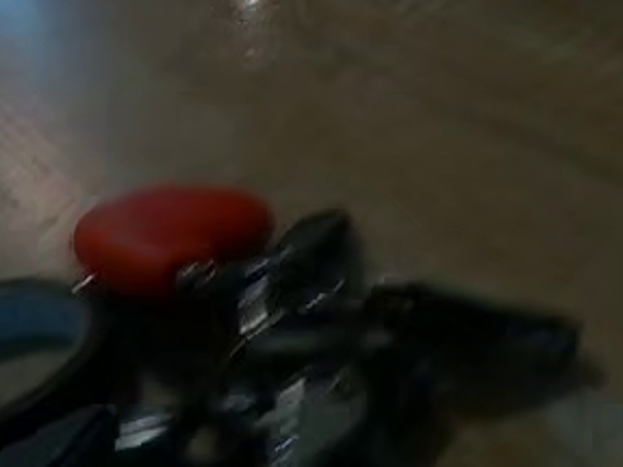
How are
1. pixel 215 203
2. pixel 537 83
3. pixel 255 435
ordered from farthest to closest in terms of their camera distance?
pixel 537 83
pixel 215 203
pixel 255 435

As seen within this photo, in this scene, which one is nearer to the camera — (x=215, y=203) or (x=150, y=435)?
(x=150, y=435)

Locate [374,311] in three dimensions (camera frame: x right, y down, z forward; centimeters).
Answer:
(1.1, 1.3, 14.5)

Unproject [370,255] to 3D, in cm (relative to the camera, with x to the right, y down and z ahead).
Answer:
(1.2, 0.5, 18.2)

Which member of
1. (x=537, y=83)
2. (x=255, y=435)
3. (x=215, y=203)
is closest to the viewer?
(x=255, y=435)

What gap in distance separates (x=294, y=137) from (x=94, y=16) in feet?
0.437

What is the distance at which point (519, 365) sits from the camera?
147 mm

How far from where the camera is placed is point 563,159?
0.670 feet

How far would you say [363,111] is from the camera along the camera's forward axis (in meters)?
0.238

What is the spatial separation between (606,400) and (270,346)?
0.182 feet

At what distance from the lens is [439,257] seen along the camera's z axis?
0.179 metres

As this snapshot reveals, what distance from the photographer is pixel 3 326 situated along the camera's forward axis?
17.0 centimetres

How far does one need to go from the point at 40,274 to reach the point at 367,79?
0.367 feet

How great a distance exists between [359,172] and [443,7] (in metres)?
0.106

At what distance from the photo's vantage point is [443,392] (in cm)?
14.4

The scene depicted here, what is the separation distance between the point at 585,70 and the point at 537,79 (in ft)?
0.045

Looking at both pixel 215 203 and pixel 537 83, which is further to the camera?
pixel 537 83

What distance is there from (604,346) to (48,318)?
0.104 meters

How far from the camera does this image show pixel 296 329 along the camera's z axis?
0.456ft

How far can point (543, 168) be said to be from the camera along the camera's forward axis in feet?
0.662

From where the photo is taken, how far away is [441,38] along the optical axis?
273mm

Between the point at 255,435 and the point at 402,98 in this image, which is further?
the point at 402,98

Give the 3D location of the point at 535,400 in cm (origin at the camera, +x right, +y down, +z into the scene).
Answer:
(3.7, 2.8, 14.0)
